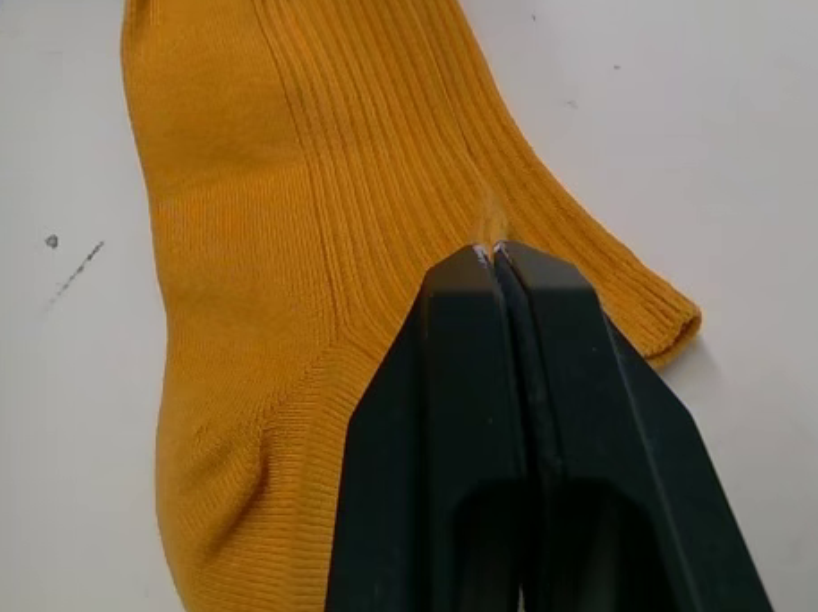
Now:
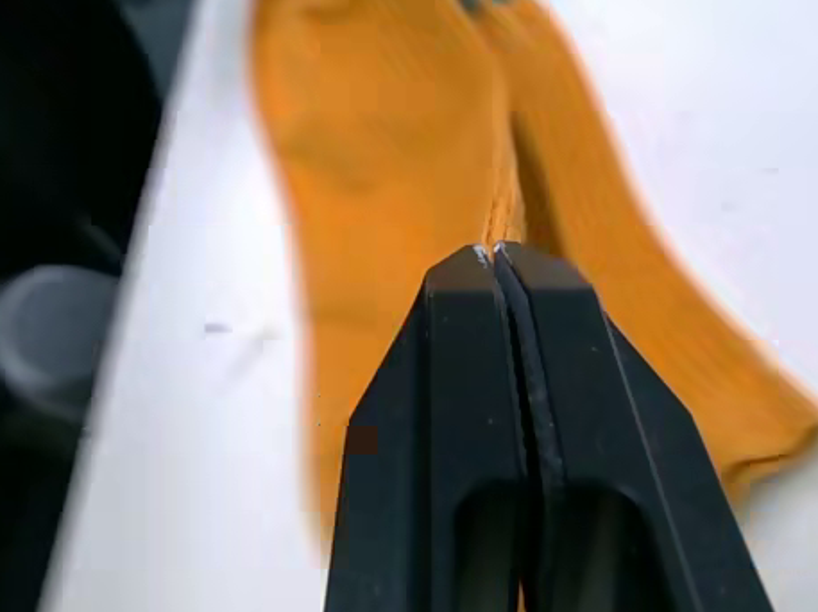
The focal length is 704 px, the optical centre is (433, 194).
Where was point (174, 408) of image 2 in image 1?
[5, 326]
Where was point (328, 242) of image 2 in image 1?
[174, 145]
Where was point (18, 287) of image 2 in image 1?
out of view
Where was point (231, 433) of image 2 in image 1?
[70, 346]
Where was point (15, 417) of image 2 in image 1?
out of view
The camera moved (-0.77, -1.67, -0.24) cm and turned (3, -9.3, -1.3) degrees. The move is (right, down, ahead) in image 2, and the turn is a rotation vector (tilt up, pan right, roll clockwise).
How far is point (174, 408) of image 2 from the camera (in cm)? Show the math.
Same point in image 1: (5, 326)
Lens distortion: small
With the camera's turn undone = (5, 326) rotated by (-3, 9.3, 1.3) degrees = (142, 345)
Parallax in y = 345 − 408 = -63 px
Pixels from centre = 345 − 194 = 151 px
Depth = (focal length × move down − pixels from centre × move ahead) ÷ parallax = (704 × (-1.67) − 151 × (-0.24)) ÷ (-63) = (-1175.68 − (-36.24)) ÷ (-63) = -1139.44 ÷ (-63) = 18.1 cm
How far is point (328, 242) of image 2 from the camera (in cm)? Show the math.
Same point in image 1: (174, 145)
Lens distortion: small
With the camera's turn undone = (174, 145) rotated by (-3, 9.3, 1.3) degrees = (299, 179)
Parallax in y = 179 − 242 = -63 px
Pixels from centre = 179 − 194 = -15 px
Depth = (focal length × move down − pixels from centre × move ahead) ÷ parallax = (704 × (-1.67) − (-15) × (-0.24)) ÷ (-63) = (-1175.68 − 3.6) ÷ (-63) = -1179.28 ÷ (-63) = 18.7 cm
